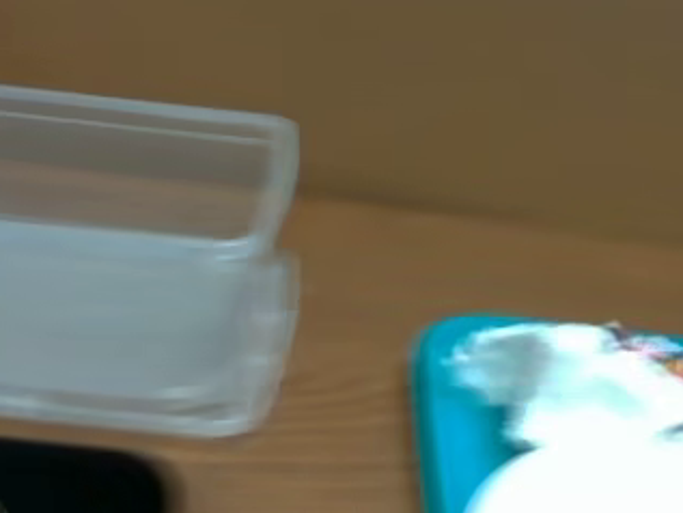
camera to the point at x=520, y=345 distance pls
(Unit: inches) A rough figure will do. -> roughly 15 inches
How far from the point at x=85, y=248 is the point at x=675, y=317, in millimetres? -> roughly 407 millimetres
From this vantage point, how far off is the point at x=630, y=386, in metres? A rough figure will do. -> roughly 0.34 metres
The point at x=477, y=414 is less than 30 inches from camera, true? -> yes
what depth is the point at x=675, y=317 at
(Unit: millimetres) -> roughly 500 millimetres
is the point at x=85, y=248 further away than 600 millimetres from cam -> no
